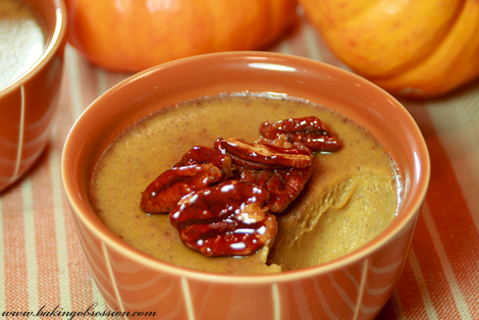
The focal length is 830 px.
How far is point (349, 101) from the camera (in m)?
0.227
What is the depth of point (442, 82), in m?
0.270
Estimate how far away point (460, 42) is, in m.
0.257
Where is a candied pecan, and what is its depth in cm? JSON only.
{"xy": [225, 219], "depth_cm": 20.0}
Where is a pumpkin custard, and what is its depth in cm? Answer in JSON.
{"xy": [304, 222], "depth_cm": 21.1}
